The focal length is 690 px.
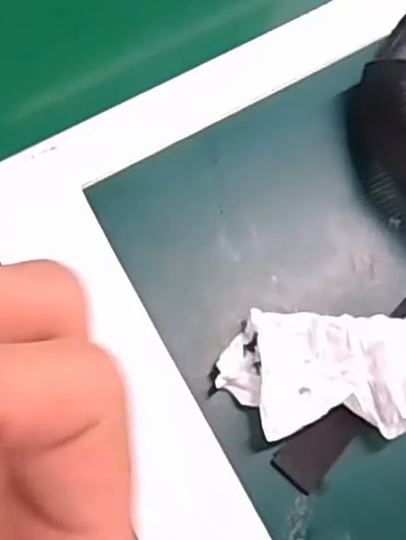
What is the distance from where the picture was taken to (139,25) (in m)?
1.052

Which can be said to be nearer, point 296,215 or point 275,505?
point 275,505

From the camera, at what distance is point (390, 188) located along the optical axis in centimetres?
44.5

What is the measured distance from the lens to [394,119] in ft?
1.413

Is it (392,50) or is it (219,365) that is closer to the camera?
(219,365)

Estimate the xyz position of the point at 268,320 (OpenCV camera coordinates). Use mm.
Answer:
(35, 28, 390)

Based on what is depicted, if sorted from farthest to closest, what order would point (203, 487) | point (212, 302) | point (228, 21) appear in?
point (228, 21)
point (212, 302)
point (203, 487)

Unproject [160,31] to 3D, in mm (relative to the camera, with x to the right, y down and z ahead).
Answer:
(-67, -377, 1076)

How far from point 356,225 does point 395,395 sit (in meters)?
0.111

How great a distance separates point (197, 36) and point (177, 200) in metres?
0.781

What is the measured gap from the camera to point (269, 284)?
0.423 m

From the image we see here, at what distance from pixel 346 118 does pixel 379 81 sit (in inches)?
1.22

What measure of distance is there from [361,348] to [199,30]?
868mm

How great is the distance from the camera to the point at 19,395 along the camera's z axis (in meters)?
0.099

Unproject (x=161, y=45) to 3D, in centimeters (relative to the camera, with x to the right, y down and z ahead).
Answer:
(-6.6, -35.9, 108.6)

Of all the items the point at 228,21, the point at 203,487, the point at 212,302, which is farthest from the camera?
the point at 228,21

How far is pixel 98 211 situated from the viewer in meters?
0.406

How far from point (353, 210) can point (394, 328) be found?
0.086 meters

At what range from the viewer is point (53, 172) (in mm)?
398

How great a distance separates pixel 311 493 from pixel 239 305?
109 millimetres

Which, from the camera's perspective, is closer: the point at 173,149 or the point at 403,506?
the point at 403,506

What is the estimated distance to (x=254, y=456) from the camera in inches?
14.97

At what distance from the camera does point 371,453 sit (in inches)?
15.41
